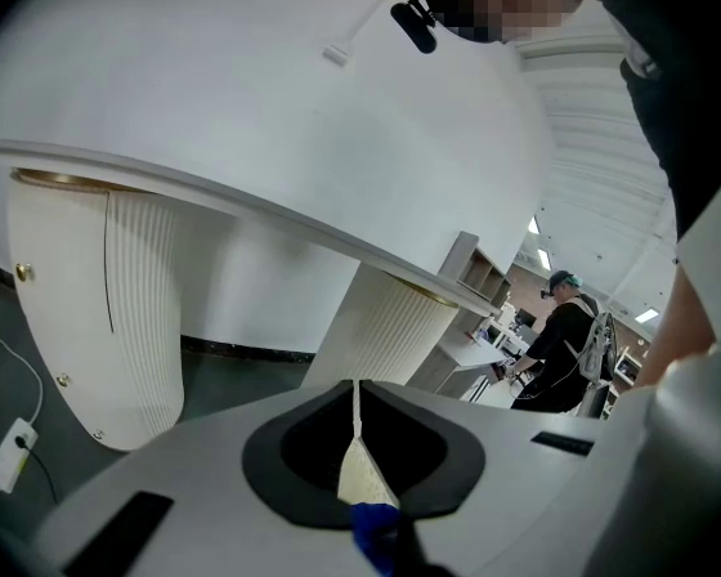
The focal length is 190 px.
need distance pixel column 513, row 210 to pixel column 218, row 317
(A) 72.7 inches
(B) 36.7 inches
A
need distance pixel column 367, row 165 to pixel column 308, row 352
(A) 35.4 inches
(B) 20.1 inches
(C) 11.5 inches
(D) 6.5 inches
A
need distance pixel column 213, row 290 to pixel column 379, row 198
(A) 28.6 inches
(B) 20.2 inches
A
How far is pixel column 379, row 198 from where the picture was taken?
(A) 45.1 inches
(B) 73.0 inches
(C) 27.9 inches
C
